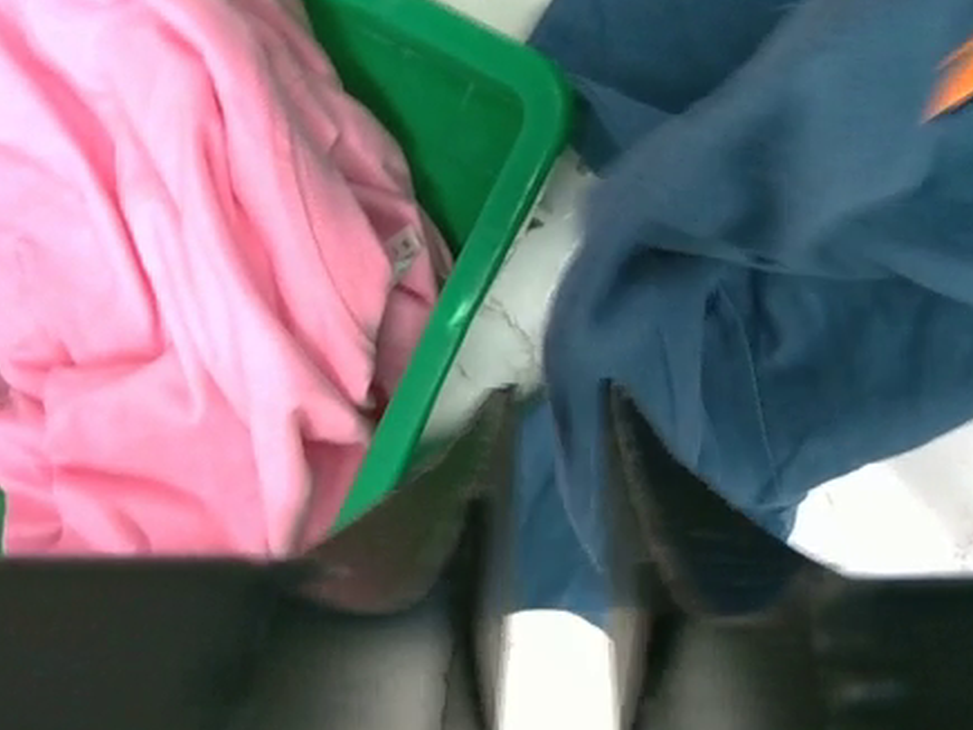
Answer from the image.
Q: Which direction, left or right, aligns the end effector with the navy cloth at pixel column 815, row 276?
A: Right.
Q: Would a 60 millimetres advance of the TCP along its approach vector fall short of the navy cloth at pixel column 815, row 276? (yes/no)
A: Yes.
